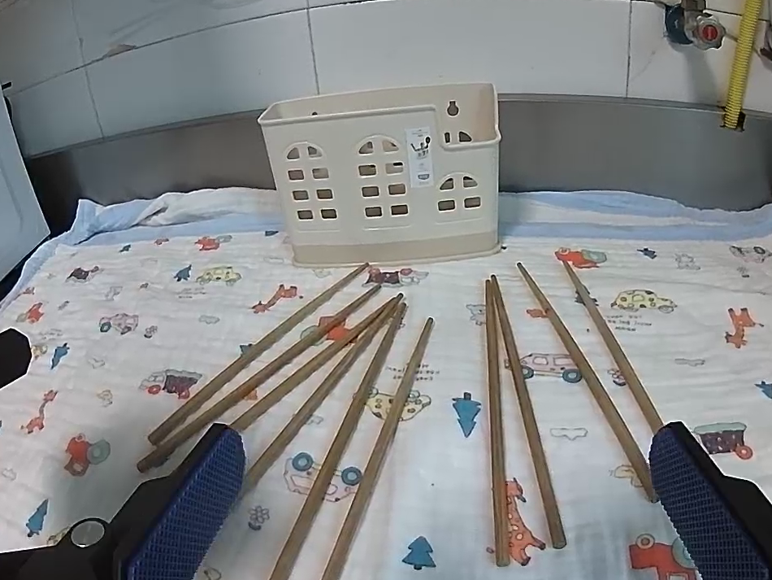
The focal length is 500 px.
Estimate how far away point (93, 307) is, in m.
0.42
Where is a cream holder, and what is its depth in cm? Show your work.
Location: (388, 178)
Opposite edges: (277, 185), (497, 167)
Size in pixels = sqrt((497 - 277)**2 + (185 - 167)**2) = 221 px
True size ~ 18.7 cm
Distance = focal length * true size / size in pixels = 500 * 18.7 / 221 = 42.3 cm
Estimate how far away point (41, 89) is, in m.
0.50
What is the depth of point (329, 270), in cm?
44.5
